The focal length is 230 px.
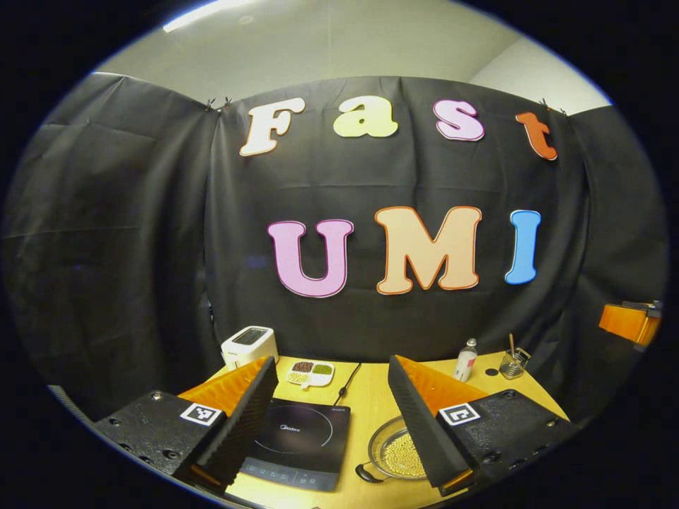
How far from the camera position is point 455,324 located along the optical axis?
2.196 ft

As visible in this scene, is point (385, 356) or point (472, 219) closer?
point (472, 219)

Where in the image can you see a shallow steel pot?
(395,452)

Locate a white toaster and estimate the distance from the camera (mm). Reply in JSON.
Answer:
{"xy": [248, 345], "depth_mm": 633}

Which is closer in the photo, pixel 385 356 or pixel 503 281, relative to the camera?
pixel 503 281

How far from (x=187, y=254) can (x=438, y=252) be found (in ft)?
3.05

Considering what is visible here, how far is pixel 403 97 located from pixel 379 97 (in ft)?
0.29

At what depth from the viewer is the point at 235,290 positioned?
82.5 cm

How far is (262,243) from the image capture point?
0.79 metres

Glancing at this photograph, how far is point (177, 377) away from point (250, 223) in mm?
803

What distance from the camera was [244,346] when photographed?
0.63m

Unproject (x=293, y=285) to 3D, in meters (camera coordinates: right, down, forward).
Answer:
(-0.160, 0.123, 0.775)

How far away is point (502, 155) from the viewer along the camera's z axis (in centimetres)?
55.1

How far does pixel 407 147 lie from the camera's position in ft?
2.07

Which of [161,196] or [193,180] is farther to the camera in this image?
[193,180]

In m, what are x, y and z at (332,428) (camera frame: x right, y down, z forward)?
(-0.011, 0.462, 0.378)

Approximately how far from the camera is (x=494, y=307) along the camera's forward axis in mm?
636

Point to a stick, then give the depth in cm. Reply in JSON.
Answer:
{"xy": [512, 343], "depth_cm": 54.8}

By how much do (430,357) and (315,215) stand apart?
700 mm

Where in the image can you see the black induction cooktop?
[298,440]

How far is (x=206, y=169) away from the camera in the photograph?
2.719 ft
